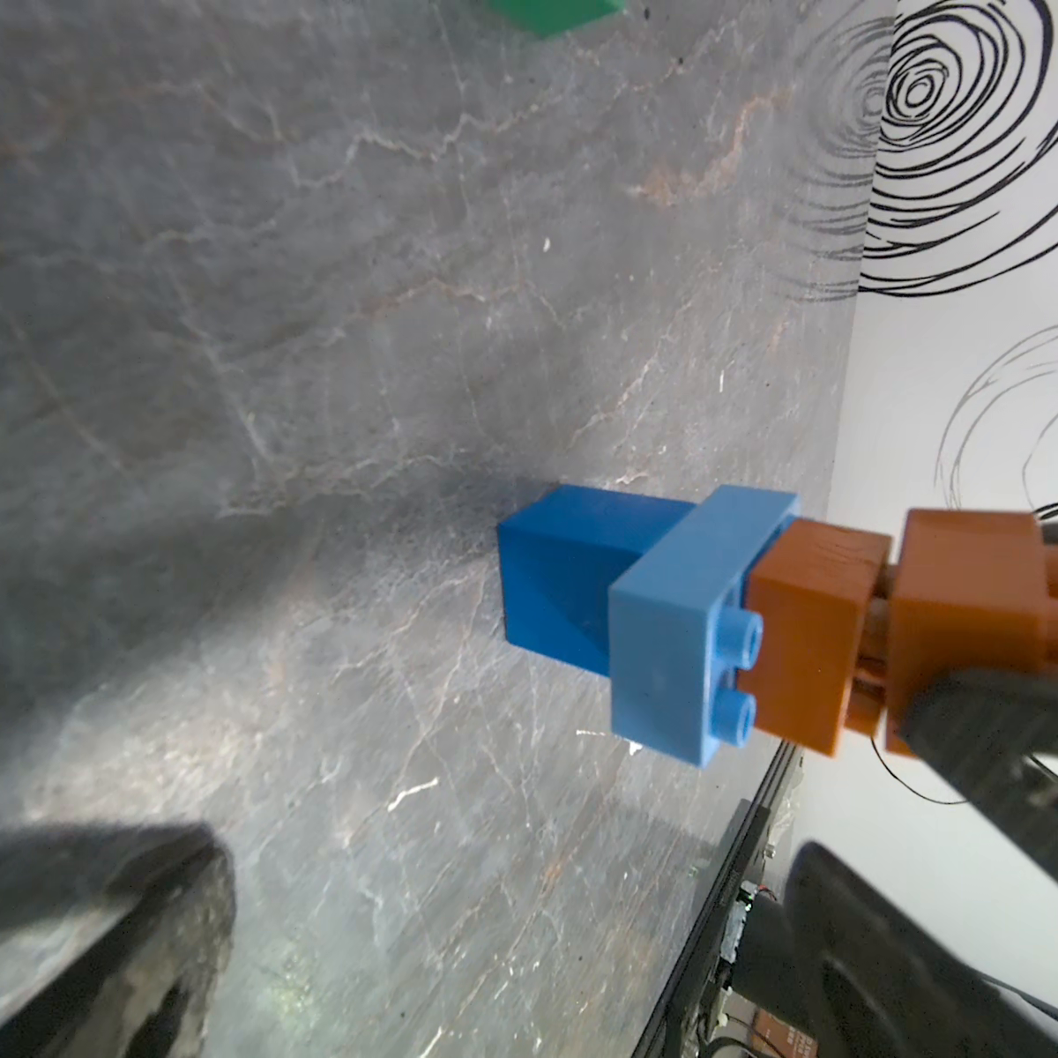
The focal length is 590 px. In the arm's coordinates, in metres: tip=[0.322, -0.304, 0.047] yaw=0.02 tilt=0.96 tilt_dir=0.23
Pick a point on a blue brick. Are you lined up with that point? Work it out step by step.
Blue brick: pixel (684, 633)
Where the gripper would land if it went straight down: (347, 775)
Gap right in the image ≈ 0.031 m
Gap up in the image ≈ 0.032 m
Image right, in the arm's axes = (cos(yaw), sin(yaw)) = (cos(0.02), sin(0.02)) = (1.000, 0.020)
Image up, in the arm's axes = (-sin(yaw), cos(yaw)) = (-0.020, 1.000)
Move = gap right × image right + gap up × image up = 0.031 × (1.000, 0.020) + 0.032 × (-0.020, 1.000) = (0.030, 0.033) m
New position = tip + move = (0.322, -0.304) + (0.030, 0.033) = (0.352, -0.271) m
Length of the move = √(0.030² + 0.033²) = 0.045 m
Lined up (within 0.02 m)? 0.045 ≥ 0.02, so no
